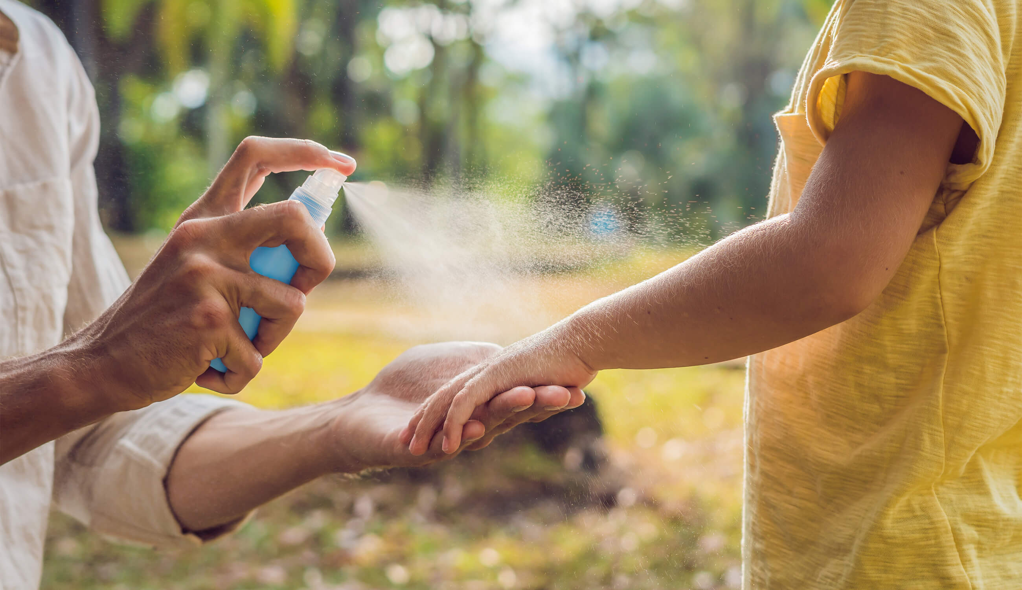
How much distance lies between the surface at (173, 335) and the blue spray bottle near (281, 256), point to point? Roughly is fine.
around 68 millimeters

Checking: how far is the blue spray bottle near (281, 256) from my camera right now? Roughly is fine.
around 486 millimeters

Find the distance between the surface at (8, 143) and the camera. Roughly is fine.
around 609 millimeters

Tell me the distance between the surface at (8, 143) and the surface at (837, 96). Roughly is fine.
around 524 millimeters

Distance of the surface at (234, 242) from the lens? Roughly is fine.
around 463 millimeters

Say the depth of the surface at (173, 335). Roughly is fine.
around 468 millimeters

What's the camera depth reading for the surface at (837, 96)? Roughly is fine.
around 448 millimeters

